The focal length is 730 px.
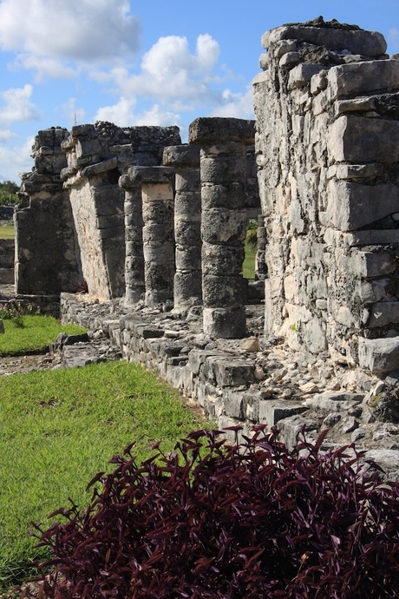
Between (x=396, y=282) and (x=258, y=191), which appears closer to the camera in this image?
(x=396, y=282)

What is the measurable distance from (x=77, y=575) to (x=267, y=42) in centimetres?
558

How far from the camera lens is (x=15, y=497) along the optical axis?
503cm

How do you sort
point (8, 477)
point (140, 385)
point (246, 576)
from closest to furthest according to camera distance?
point (246, 576) < point (8, 477) < point (140, 385)

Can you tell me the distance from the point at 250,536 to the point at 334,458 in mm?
574

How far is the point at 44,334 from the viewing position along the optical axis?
1402 centimetres

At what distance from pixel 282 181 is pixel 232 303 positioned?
2.26 m

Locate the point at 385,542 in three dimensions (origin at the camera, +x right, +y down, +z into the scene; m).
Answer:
(0.74, 0.97, 2.93)

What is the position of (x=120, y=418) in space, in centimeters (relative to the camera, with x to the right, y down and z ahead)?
(-76, 114, 698)

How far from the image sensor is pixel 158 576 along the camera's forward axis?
2.86 m

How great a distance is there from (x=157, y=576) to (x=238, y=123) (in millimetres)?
6777

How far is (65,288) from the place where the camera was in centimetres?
1908

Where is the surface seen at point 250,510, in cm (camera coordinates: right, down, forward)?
(21, 87, 303)

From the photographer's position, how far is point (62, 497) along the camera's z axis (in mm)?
4938

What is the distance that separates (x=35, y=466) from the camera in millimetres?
5637

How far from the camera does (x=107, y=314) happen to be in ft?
44.2

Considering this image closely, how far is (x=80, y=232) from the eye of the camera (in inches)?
702

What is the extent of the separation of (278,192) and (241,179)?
174cm

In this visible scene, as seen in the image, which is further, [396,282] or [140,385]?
[140,385]

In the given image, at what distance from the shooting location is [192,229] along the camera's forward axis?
424 inches

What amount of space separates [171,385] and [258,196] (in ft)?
25.6

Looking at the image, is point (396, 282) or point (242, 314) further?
point (242, 314)

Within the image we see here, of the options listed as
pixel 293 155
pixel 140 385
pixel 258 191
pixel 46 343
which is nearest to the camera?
pixel 293 155
